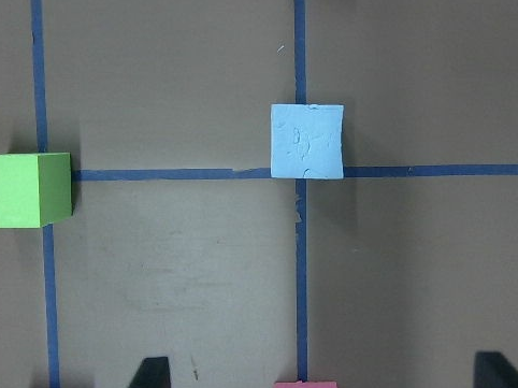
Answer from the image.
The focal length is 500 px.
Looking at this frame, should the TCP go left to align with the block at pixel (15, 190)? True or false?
true
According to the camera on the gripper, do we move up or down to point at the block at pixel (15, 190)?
up
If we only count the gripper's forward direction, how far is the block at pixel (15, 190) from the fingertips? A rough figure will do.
about 25 centimeters
